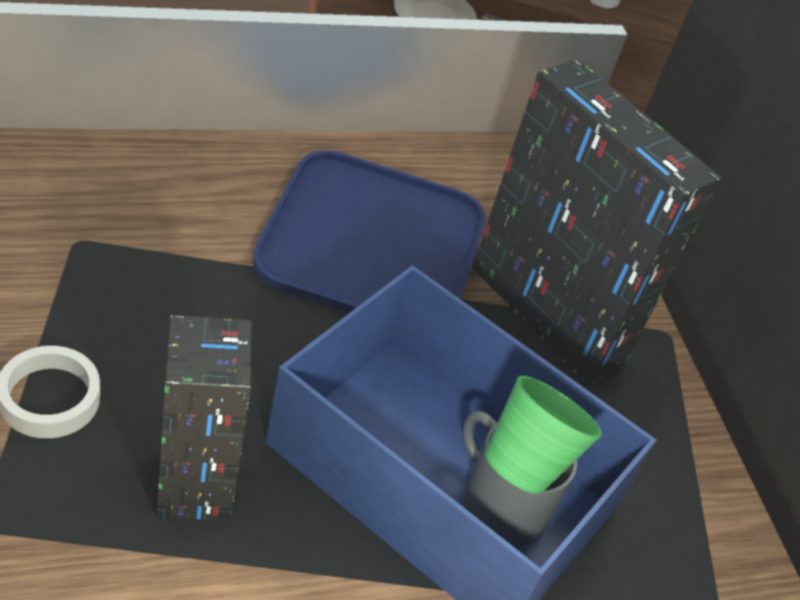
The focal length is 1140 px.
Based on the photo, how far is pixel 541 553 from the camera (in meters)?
1.10

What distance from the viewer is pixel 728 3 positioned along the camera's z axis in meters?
1.40

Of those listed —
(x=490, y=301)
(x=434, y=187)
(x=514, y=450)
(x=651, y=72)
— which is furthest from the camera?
(x=651, y=72)

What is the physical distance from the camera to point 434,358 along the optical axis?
121.5cm

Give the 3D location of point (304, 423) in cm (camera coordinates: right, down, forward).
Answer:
(-9.0, 11.6, 106.6)

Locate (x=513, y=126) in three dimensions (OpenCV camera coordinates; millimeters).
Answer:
(154, -236, 1548)

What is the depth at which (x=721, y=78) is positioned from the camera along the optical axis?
4.651ft

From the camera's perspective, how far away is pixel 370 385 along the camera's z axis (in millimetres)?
1202

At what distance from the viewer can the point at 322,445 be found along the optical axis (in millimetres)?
1066

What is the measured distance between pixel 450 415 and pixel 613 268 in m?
0.23

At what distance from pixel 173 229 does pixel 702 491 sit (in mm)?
653

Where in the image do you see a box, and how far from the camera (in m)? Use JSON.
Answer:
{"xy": [590, 218], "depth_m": 1.166}

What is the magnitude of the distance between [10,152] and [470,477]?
2.211ft

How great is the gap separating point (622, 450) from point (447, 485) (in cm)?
17.6

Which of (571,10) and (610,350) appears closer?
(610,350)

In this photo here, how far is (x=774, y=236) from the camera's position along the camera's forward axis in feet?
4.34

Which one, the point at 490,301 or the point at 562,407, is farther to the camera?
the point at 490,301

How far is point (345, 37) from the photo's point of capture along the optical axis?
1.38 m
